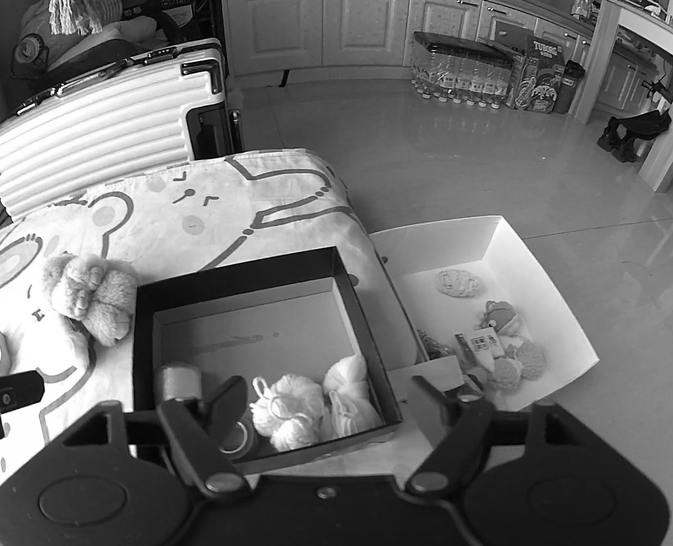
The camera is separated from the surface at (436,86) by 117.0 cm.
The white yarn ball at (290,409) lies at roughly 24.8 cm from the camera.
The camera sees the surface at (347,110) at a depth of 110.6 cm.
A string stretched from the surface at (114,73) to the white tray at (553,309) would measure 81.4 cm.
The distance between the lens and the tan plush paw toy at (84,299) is 29.8 cm.
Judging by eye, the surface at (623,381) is 48.8 cm from the camera.
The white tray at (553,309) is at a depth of 47.7 cm.
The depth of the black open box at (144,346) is 27.8 cm.
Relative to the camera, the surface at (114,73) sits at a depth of 42.8 cm.
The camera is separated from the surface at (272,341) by 34.0 cm.
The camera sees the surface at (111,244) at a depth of 42.7 cm.
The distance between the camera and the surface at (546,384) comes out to 47.0 cm.
